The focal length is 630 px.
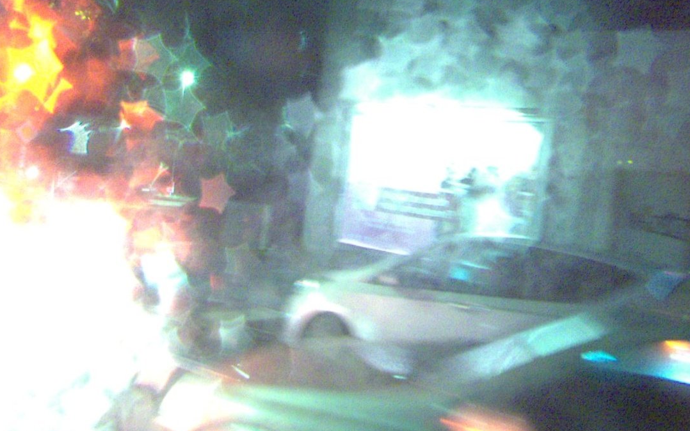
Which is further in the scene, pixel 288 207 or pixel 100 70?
pixel 100 70

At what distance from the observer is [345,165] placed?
1251 centimetres

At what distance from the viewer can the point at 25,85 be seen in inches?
541

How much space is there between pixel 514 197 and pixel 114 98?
5771cm

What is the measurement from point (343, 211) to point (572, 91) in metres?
4.62

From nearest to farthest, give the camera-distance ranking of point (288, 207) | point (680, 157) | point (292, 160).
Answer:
point (680, 157)
point (288, 207)
point (292, 160)

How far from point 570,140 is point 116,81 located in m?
56.7

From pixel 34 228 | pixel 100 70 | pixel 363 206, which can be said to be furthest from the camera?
pixel 100 70

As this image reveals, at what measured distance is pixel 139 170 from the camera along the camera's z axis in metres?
64.6

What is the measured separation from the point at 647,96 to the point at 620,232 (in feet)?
6.92

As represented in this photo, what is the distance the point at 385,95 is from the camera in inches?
486

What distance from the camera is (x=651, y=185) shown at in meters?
10.2

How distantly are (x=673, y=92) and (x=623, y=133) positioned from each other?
2.94 feet

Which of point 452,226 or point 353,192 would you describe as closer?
point 452,226

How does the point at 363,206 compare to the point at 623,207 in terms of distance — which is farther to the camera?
the point at 363,206

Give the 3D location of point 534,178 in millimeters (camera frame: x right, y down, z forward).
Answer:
(3197, -605, 10846)

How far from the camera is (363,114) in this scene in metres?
12.4

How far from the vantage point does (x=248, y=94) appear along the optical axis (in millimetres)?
31253

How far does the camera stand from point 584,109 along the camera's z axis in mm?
10657

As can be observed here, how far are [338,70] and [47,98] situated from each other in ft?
22.0

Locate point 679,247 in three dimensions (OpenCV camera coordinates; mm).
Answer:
(5097, 459, 9932)

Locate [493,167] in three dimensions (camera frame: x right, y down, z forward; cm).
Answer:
(257, -80, 1118)

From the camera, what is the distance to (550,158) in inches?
424
